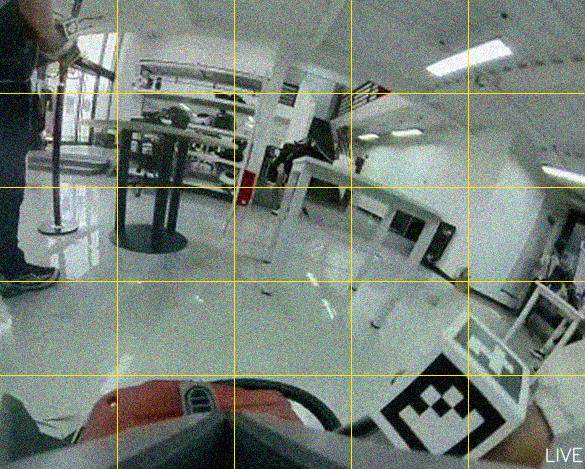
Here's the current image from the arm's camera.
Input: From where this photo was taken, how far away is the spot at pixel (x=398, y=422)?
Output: 0.11 meters
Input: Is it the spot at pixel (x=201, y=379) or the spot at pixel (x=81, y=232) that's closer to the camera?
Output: the spot at pixel (x=201, y=379)
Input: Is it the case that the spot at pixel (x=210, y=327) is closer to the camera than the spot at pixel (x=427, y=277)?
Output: yes
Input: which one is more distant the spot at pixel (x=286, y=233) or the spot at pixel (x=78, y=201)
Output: the spot at pixel (x=78, y=201)
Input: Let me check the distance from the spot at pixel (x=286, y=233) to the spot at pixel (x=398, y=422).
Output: 1.17 meters
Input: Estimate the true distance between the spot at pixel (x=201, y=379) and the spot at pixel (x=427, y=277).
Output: 3.73 meters
